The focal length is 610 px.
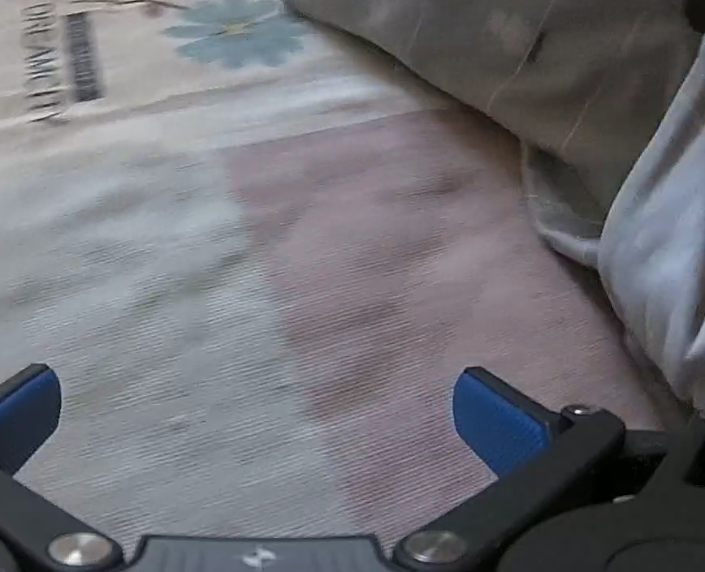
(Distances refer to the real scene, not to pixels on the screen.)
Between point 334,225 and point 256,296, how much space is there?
0.044 metres

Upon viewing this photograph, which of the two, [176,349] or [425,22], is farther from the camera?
[425,22]

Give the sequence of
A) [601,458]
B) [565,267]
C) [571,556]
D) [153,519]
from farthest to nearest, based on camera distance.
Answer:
[565,267] > [153,519] > [601,458] > [571,556]

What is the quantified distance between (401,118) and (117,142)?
5.10 inches

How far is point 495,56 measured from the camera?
25.1 centimetres

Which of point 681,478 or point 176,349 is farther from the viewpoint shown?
point 176,349

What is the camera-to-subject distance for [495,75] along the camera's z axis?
257 mm

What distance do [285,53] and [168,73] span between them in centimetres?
6.0

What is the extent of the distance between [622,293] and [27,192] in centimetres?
23.5

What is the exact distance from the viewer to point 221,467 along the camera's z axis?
7.12 inches

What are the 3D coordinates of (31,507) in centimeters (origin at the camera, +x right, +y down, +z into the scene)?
(-3.9, 2.9, 6.5)

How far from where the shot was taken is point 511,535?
2.70 inches

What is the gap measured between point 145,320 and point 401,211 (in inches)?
4.34

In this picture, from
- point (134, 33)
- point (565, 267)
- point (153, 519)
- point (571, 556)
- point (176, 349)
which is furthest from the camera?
point (134, 33)

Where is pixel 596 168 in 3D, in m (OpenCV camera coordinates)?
(0.110, -0.049, 0.250)

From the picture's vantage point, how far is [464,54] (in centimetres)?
25.9

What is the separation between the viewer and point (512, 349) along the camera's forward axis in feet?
0.724

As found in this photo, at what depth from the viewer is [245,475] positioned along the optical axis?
0.596 feet

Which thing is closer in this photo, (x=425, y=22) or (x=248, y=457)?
(x=248, y=457)

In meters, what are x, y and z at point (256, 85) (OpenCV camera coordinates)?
(-0.044, -0.094, 0.271)

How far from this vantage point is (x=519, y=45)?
242mm

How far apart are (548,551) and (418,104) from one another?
249mm

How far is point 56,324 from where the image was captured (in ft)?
0.627
